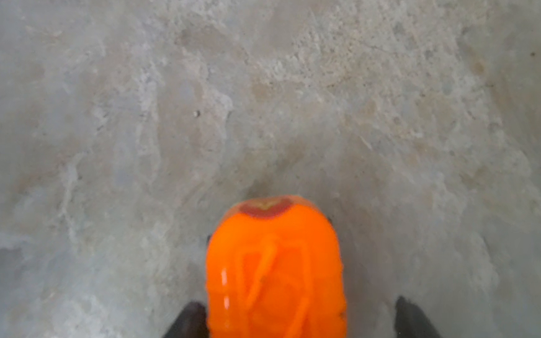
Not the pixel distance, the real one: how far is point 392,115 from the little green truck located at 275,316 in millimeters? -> 60 millimeters
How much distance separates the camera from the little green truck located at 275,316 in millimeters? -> 78 millimeters
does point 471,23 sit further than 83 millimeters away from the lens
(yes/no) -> Yes
